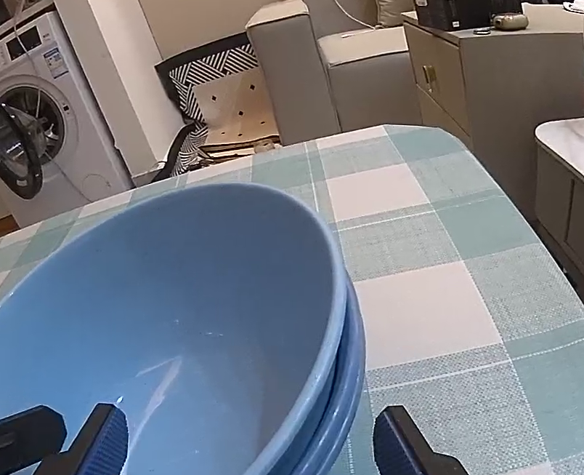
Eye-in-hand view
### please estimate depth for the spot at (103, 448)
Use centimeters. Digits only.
9.1

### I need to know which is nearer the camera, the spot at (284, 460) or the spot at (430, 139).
spot at (284, 460)

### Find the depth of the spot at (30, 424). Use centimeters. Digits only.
12.8

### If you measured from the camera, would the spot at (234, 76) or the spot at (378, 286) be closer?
spot at (378, 286)

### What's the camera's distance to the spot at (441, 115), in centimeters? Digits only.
92.1

